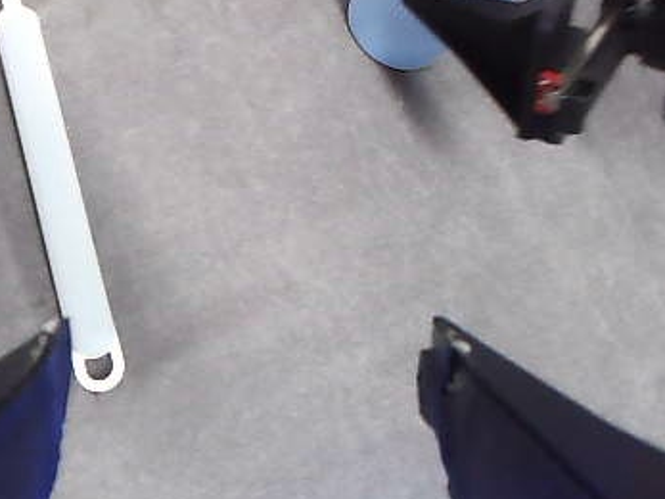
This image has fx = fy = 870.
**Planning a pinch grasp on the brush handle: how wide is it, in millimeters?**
19 millimetres

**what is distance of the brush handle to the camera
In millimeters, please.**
377 millimetres

